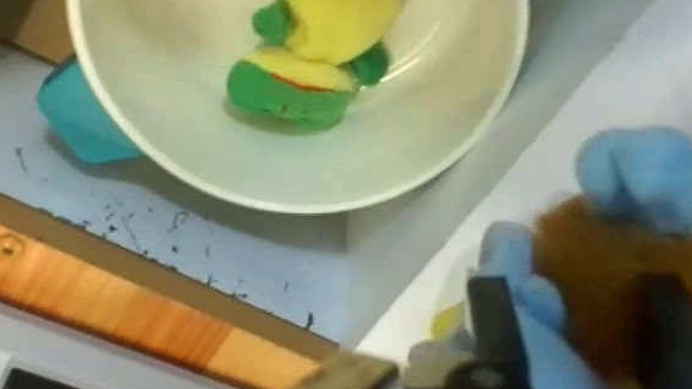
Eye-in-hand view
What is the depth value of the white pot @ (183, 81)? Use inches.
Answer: 11.8
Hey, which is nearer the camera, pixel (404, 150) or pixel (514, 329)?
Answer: pixel (514, 329)
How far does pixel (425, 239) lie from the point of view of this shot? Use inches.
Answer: 10.5
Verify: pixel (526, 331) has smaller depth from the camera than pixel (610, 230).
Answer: Yes
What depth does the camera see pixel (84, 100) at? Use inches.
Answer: 10.5
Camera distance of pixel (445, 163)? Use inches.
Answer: 10.7
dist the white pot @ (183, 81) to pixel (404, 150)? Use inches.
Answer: 2.9
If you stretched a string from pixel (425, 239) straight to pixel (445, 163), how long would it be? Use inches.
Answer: 0.9
